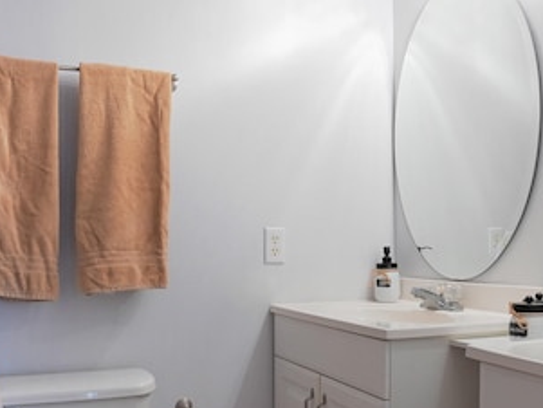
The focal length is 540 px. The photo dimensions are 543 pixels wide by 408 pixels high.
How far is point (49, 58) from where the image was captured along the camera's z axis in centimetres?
164

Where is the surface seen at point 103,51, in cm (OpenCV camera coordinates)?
(-54, -47, 171)

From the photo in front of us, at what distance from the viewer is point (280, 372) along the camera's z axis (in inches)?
70.0

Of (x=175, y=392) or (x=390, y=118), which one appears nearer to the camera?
(x=175, y=392)

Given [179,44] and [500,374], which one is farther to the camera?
[179,44]

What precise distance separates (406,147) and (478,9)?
1.57 feet

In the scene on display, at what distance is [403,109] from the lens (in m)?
2.09

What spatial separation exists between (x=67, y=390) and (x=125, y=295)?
0.38 meters

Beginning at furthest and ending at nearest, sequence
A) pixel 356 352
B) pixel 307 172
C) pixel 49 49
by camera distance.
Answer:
pixel 307 172, pixel 49 49, pixel 356 352

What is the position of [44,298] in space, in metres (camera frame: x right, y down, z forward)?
(-0.64, 0.27, 1.43)

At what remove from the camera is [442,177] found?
1905mm

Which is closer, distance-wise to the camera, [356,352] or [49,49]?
[356,352]

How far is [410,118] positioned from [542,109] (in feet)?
1.67

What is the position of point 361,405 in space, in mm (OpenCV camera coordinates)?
(229, 520, 1357)

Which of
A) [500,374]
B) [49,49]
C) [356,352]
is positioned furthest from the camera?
[49,49]

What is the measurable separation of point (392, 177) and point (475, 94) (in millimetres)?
421

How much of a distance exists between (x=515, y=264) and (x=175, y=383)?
3.60ft

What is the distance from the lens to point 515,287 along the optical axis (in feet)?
5.28

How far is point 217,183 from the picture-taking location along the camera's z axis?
181cm

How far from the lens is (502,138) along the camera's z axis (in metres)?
1.72

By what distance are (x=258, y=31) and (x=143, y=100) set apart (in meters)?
0.54

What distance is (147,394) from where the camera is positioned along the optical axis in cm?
144

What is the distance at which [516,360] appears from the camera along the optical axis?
1.02 meters
